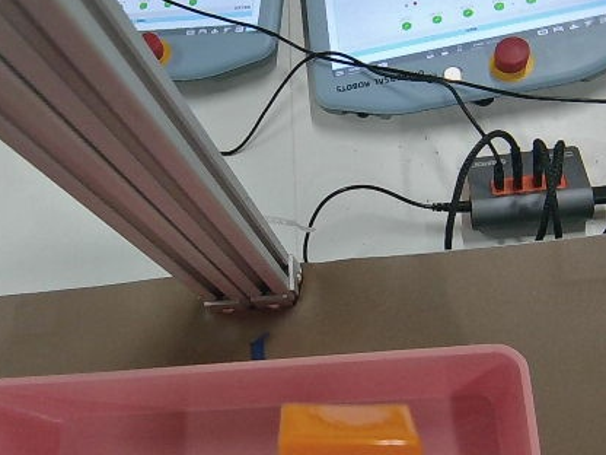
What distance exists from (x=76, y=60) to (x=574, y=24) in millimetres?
508

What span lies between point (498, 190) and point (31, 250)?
1.476 ft

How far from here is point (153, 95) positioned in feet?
0.87

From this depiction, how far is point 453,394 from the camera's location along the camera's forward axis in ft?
1.41

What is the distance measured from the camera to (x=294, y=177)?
25.15 inches

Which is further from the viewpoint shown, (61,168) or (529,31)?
(529,31)

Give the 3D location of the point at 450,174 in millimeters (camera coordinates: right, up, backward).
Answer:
(132, 48, -607)

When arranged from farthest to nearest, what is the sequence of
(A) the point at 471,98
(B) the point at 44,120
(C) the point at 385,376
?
1. (A) the point at 471,98
2. (C) the point at 385,376
3. (B) the point at 44,120

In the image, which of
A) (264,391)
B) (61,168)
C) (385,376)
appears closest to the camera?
(61,168)

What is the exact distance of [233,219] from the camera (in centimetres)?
33.9

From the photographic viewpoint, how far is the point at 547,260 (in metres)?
0.45

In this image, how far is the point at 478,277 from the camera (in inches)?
18.05

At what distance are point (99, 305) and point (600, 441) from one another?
0.36 m

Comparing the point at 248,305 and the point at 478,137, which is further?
the point at 478,137

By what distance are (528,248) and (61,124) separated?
0.33 m

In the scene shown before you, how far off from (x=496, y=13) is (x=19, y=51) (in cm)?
50.8

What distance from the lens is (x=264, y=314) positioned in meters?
0.48

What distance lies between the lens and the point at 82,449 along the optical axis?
467 mm

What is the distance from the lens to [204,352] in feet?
1.57

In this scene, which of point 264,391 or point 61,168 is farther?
point 264,391

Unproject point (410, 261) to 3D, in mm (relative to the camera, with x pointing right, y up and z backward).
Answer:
(75, -24, -472)

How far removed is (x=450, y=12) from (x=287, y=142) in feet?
0.64

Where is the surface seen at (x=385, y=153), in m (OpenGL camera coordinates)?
(0.076, 0.068, -0.628)
